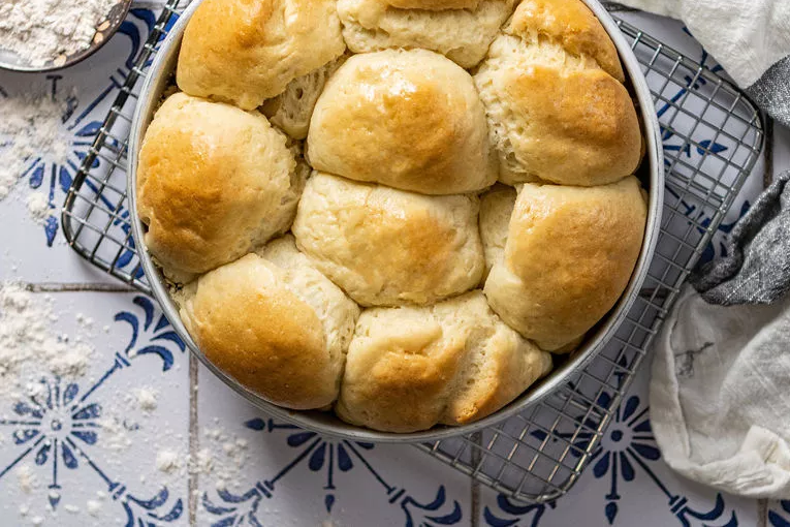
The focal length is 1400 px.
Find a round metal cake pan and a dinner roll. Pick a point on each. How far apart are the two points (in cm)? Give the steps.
Round metal cake pan: pixel (644, 172), depth ≈ 63.4 cm
Dinner roll: pixel (435, 366), depth ≈ 57.6 cm
Offset in the image plane ≈ 12.1 cm
Depth offset = 63.4 − 57.6 = 5.8 cm
Straight-line distance = √(offset in the image plane² + depth offset²) = √(12.1² + 5.8²) = 13.4 cm
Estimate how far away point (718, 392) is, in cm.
68.4
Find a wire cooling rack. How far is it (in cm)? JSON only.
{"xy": [687, 138], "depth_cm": 67.1}
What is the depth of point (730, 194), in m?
0.665
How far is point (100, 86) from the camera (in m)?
0.674
